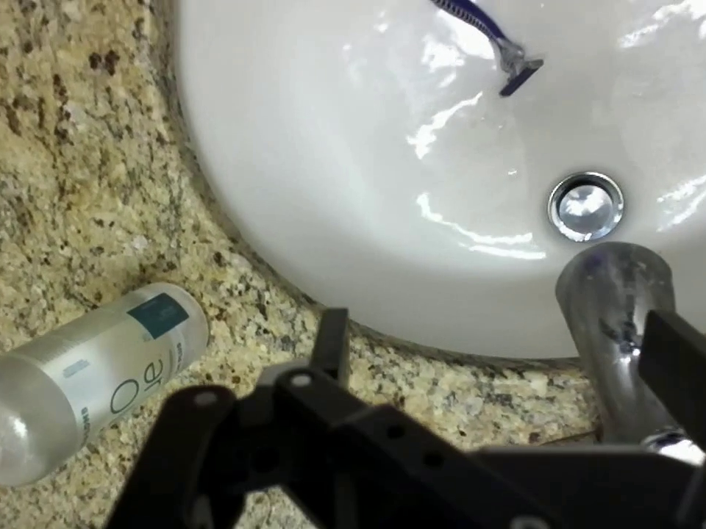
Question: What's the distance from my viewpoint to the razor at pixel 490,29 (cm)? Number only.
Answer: 35.1

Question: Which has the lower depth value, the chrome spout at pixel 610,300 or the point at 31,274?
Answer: chrome spout at pixel 610,300

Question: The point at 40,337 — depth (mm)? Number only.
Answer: 275

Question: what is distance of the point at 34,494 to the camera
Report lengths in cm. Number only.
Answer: 46.9

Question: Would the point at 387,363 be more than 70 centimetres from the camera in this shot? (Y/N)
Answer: N

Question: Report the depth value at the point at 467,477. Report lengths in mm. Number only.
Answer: 79

